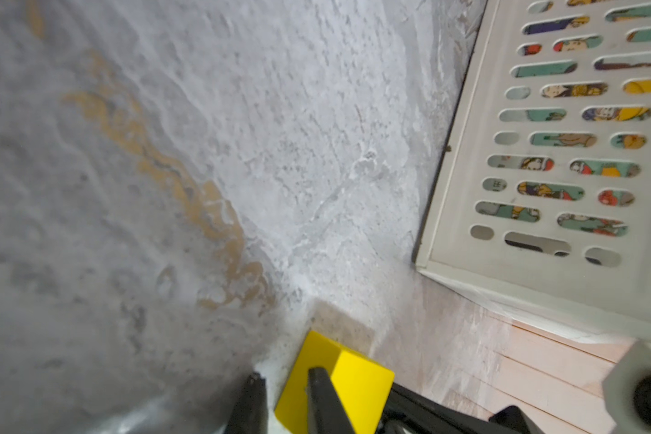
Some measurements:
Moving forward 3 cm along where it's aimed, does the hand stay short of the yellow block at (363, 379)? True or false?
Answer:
false
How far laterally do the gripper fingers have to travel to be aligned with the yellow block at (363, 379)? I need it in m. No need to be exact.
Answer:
right 0.03 m
